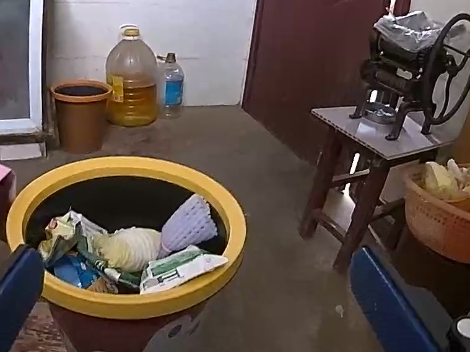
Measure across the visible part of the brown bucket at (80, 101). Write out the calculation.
True size ≈ 21.0 cm
Opposite edges: (56, 116), (105, 116)
Apparent size = 105 - 56 = 49 px
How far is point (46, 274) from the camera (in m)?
0.315
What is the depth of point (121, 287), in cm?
37.5
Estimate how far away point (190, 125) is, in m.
2.030
